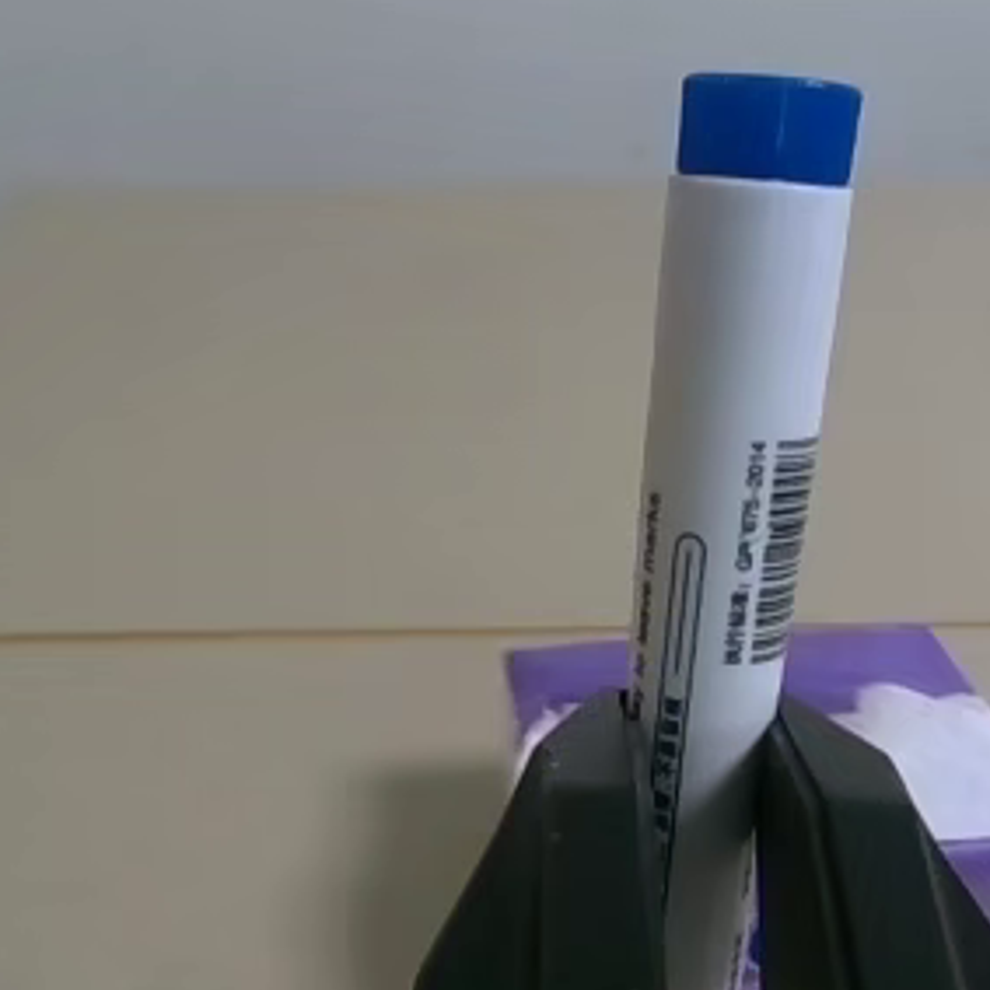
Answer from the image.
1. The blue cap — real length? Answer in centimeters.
1.4 centimeters
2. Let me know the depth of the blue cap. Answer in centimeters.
10.4 centimeters
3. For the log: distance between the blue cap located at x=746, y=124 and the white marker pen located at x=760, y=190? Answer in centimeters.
0.5 centimeters
